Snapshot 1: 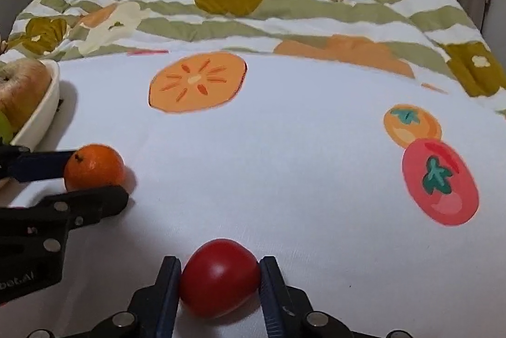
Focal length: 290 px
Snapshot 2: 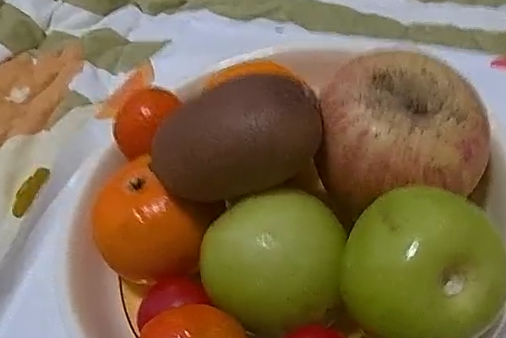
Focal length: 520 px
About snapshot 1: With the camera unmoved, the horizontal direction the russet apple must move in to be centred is right.
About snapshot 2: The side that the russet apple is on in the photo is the right.
